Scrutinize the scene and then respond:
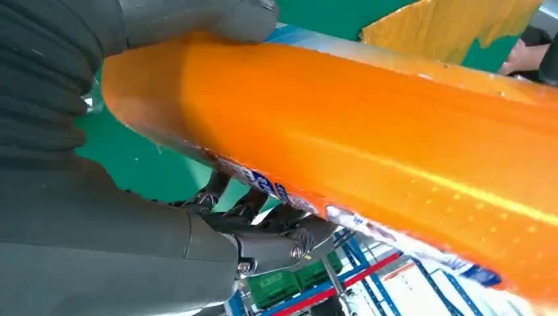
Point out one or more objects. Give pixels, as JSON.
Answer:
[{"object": "held orange bottle", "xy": [368, 151]}]

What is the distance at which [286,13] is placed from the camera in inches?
14.57

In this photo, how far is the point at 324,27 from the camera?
1.346 feet

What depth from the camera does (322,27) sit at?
40.9 centimetres
